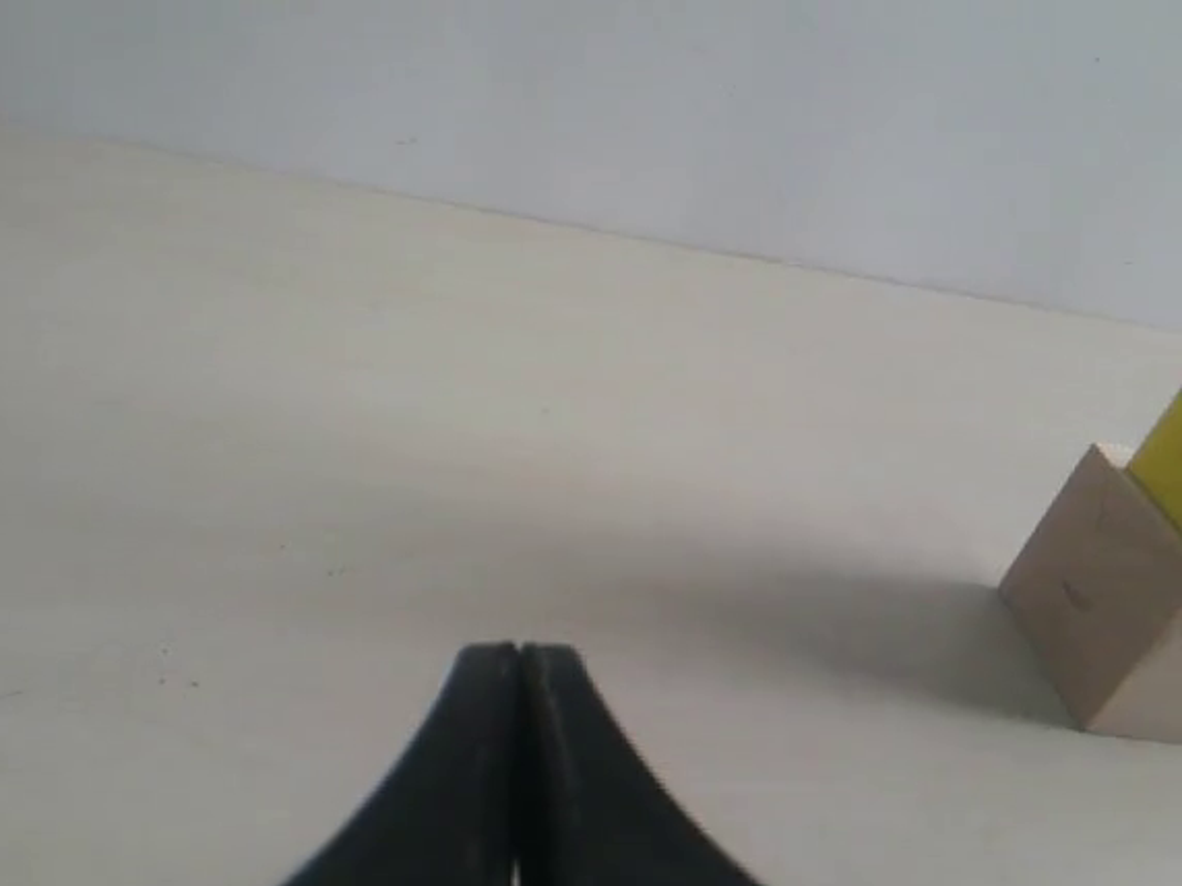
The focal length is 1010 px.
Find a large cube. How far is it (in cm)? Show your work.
Location: (1108, 602)
Edges: (1091, 447), (1091, 730)
Span in the image = 730 - 447 = 283 px
True span ~ 10.7 cm
Depth = focal length * true span / span in the image = 1010 * 10.7 / 283 = 38.2 cm
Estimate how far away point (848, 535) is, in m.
0.46
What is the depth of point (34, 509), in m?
0.37
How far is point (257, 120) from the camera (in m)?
0.63
